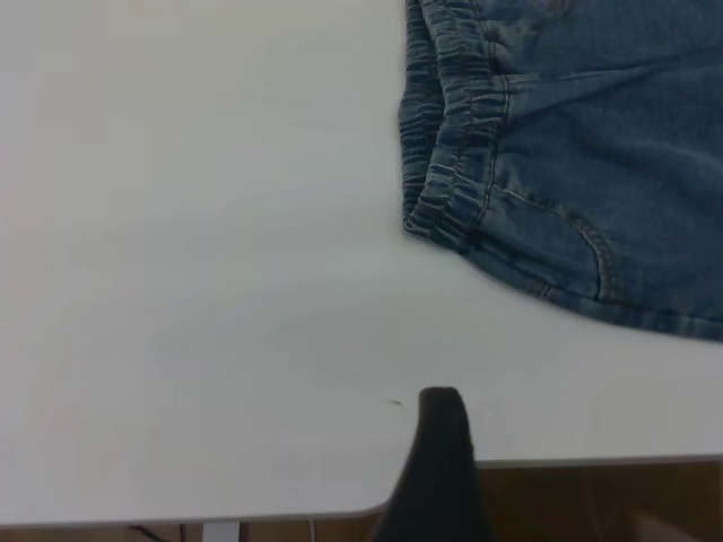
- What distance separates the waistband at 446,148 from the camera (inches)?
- 17.6 inches
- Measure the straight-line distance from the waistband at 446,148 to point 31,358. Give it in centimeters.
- 28.3 centimeters
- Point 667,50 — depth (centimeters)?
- 47.4 centimeters
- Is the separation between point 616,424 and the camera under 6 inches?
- no
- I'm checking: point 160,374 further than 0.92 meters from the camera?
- no
